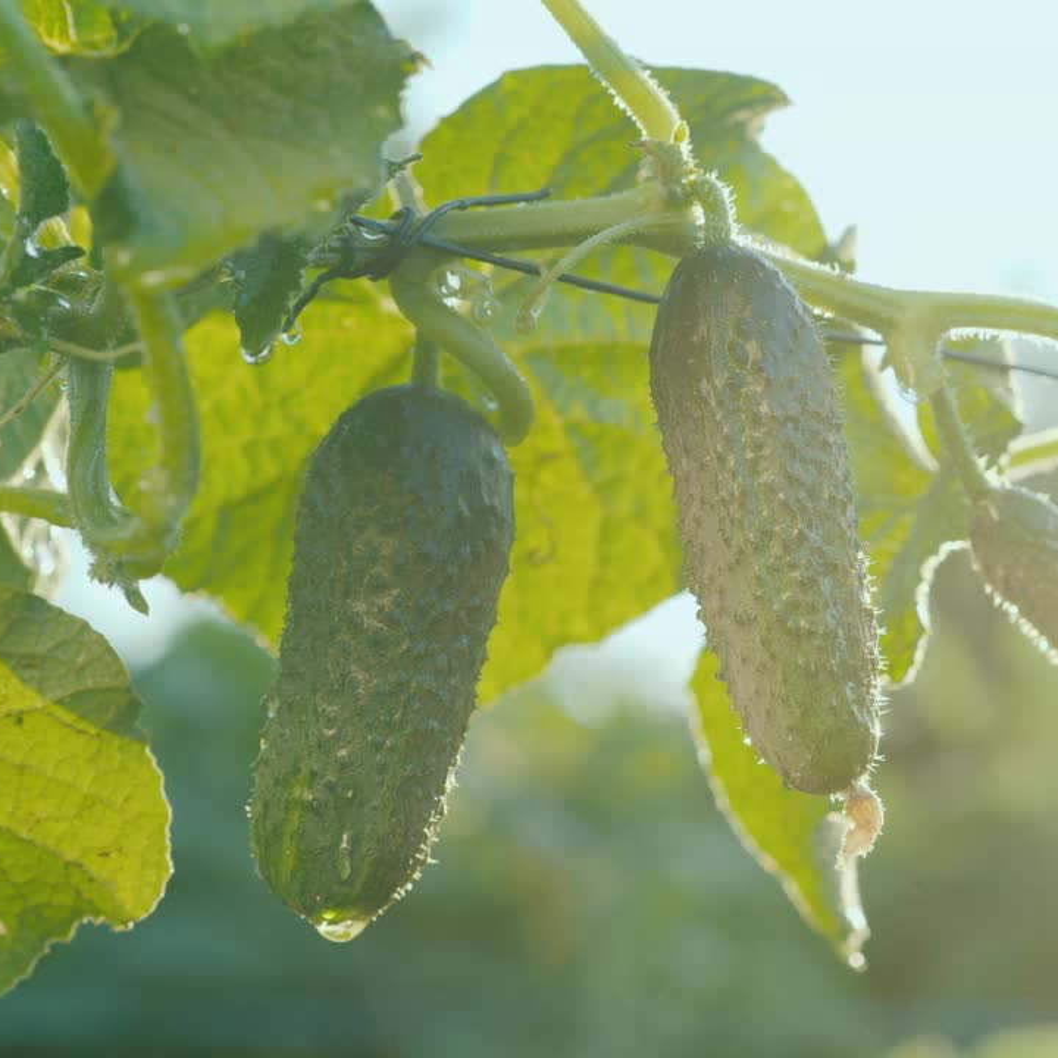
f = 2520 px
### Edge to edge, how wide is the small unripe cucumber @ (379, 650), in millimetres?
32 millimetres

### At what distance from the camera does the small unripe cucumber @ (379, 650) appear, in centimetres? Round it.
40 centimetres

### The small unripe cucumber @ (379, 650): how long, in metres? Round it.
0.09 metres

